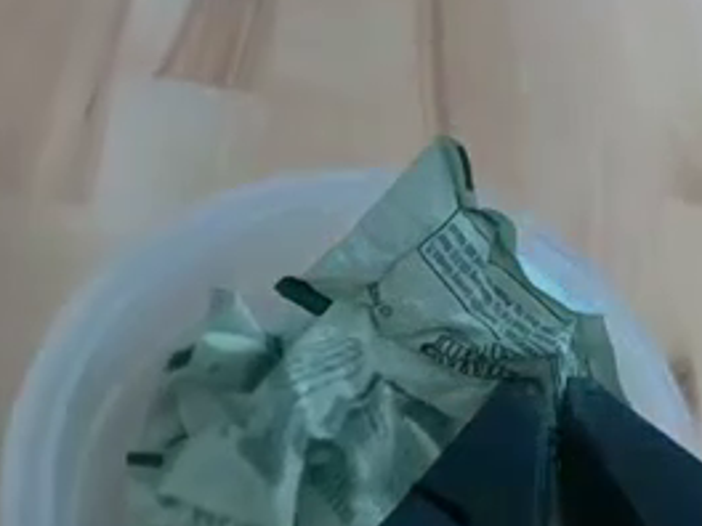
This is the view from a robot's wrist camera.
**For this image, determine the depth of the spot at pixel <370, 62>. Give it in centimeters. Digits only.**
28.8

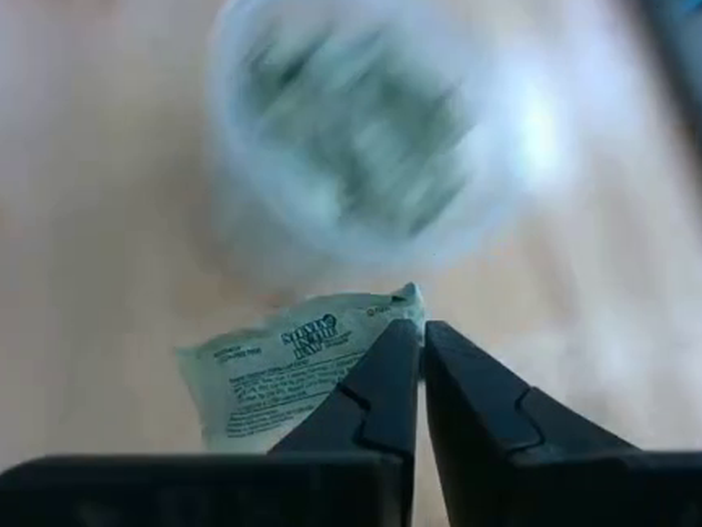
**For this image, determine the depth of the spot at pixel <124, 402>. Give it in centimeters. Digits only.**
17.4

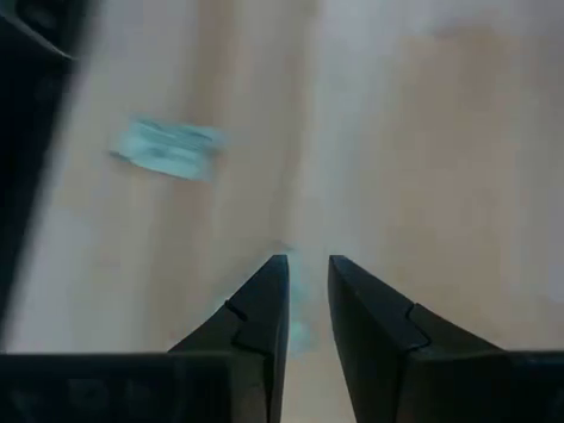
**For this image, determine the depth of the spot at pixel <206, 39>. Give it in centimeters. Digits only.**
21.5

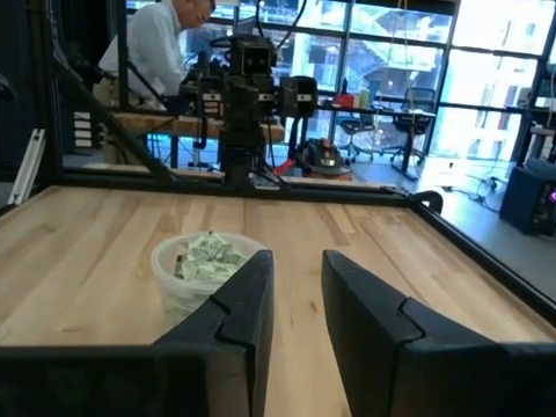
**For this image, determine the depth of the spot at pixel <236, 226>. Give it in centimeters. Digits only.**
61.9

